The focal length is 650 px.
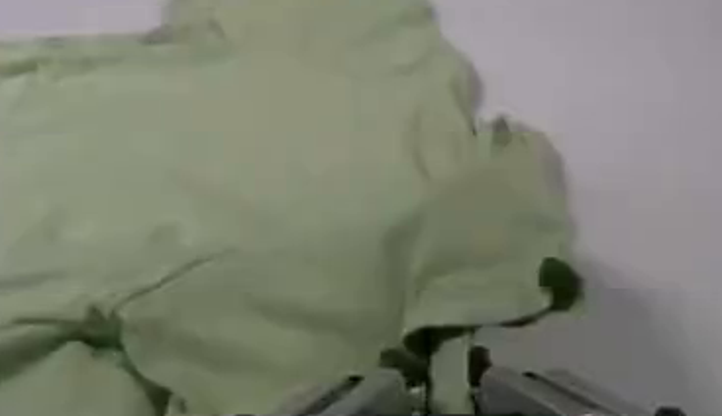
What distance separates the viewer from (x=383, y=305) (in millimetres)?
270

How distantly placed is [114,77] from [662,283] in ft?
1.112

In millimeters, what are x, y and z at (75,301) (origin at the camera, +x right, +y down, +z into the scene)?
(-119, 39, 283)

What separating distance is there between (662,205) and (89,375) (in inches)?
10.50

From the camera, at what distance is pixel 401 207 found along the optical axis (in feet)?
1.028

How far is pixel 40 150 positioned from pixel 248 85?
4.71 inches

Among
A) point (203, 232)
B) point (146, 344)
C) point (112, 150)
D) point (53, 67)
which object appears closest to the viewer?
point (146, 344)

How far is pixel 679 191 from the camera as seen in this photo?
0.315 m

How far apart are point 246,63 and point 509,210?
21.3 cm

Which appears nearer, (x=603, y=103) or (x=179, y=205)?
(x=179, y=205)

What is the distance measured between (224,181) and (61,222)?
78mm

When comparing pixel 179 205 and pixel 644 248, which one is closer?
pixel 644 248

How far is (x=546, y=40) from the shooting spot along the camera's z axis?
0.431 m

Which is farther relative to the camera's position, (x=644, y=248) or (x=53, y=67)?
(x=53, y=67)

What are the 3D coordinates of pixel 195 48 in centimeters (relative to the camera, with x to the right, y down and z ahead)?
(-10.8, -10.5, 44.2)

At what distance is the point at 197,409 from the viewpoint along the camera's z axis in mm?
242

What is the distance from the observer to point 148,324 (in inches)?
10.52

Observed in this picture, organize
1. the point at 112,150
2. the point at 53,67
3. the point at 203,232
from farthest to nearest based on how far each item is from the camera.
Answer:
the point at 53,67 > the point at 112,150 > the point at 203,232

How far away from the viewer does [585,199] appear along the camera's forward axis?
1.036 ft

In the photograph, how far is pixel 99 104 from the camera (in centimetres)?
39.8

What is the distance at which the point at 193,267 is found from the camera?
0.290 metres

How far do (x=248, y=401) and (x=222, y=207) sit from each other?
0.114 m

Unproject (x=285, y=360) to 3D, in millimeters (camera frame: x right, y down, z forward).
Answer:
(-29, 58, 252)
